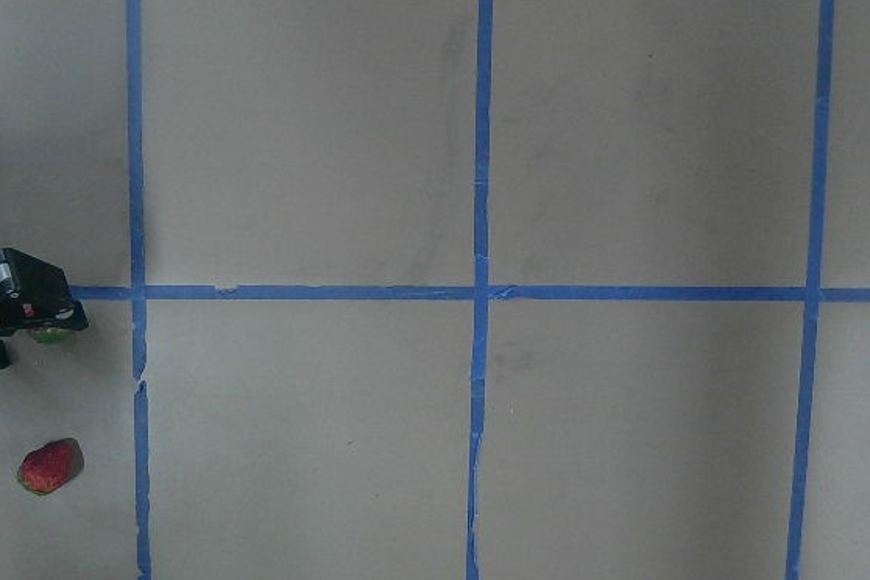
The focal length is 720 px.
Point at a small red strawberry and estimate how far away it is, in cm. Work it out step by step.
Position in the image: (53, 465)
Endpoints: (41, 447), (60, 486)
Span in the image = √((60 - 41)² + (486 - 447)²) = 43 px
Physical span ≈ 3.1 cm
Distance = focal length · physical span / span in the image = 720 · 3.1 / 43 = 51.9 cm
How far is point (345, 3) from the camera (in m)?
0.495
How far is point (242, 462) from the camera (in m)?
0.529
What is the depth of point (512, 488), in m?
0.532
